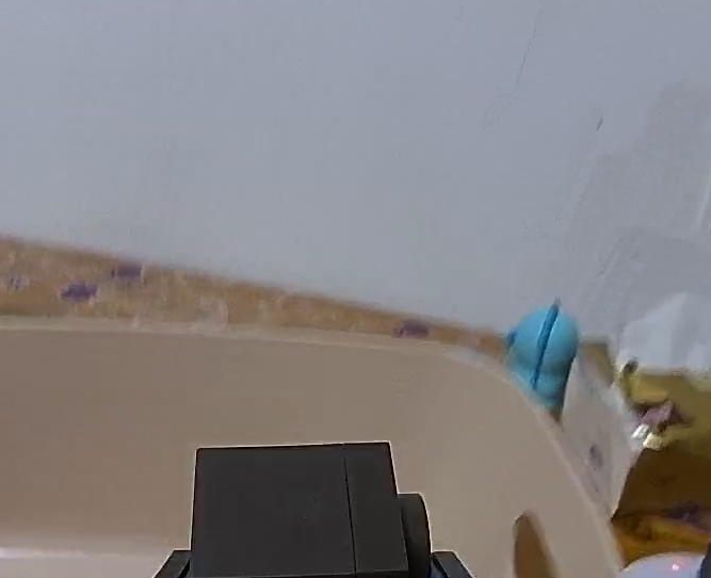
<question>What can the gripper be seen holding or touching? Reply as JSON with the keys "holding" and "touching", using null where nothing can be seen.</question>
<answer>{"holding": null, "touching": null}</answer>
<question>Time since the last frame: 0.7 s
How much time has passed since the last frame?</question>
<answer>It has been 0.7 seconds since the last frame.</answer>
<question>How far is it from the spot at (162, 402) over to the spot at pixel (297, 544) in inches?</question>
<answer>8.2</answer>
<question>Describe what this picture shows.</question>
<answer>A black, boxy piece of equipment is in front of a beige rounded container, with a pale surface behind it and a turquoise object and some yellow and white items to the right.</answer>
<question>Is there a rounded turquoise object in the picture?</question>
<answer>Yes, there is.</answer>
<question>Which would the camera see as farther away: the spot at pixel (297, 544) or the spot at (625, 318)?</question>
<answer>spot at (625, 318)</answer>
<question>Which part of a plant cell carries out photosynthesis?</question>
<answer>Photosynthesis takes place in the chloroplasts.</answer>
